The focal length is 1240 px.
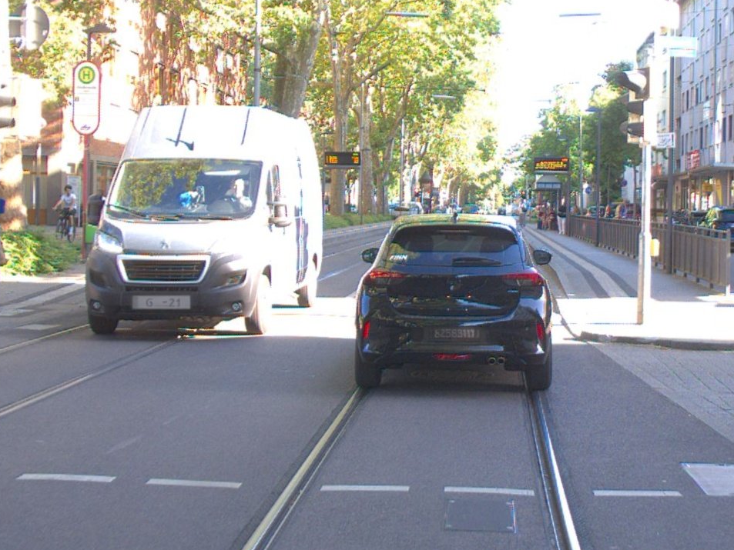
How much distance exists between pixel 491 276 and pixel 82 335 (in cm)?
650

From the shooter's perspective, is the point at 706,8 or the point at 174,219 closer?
the point at 174,219

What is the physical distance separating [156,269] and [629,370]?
5676mm

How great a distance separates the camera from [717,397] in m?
10.1

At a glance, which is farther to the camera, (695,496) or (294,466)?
(294,466)

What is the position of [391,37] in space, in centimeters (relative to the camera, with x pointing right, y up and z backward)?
(149, 1378, -7520)

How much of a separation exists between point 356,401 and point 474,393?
102cm

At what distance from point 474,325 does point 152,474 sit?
3387 mm

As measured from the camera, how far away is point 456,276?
393 inches

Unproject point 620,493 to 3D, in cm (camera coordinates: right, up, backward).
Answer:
(138, -114, -676)

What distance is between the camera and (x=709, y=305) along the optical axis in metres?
18.0

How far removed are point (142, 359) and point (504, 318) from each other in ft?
13.8

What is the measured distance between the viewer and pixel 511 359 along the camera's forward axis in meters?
10.1

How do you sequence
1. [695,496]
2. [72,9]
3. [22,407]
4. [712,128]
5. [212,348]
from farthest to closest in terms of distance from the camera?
[712,128] > [72,9] > [212,348] > [22,407] > [695,496]

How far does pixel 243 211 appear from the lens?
14.9 metres

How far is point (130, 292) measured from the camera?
1428cm

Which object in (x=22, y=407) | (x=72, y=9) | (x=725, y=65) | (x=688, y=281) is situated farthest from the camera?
(x=725, y=65)

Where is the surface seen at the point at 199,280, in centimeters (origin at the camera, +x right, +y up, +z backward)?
(-186, -5, -1418)

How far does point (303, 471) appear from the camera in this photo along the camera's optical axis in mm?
7390

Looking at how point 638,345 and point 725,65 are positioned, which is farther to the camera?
point 725,65

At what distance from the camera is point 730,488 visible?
7.00 m

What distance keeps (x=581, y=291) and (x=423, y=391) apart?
33.7ft

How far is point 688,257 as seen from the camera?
2319cm
